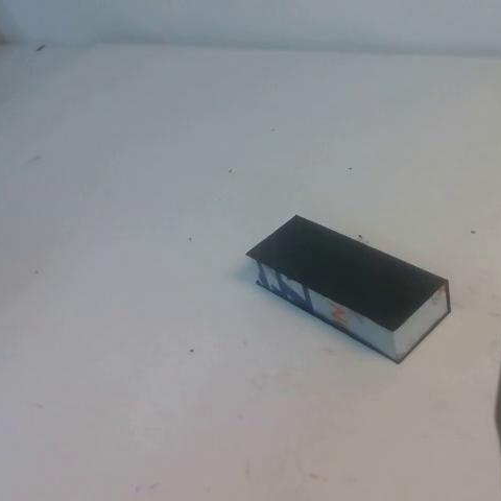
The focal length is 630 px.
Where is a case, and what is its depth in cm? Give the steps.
Location: (349, 283)
Endpoints: (326, 322), (368, 246)
Size in pixels = √((368 - 326)² + (322 - 246)²) = 87 px
Physical size ≈ 7.4 cm
Depth = focal length · physical size / size in pixels = 630 · 7.4 / 87 = 53.6 cm
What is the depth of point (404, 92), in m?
0.817
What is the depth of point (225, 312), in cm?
57.1
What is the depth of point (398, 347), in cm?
47.9
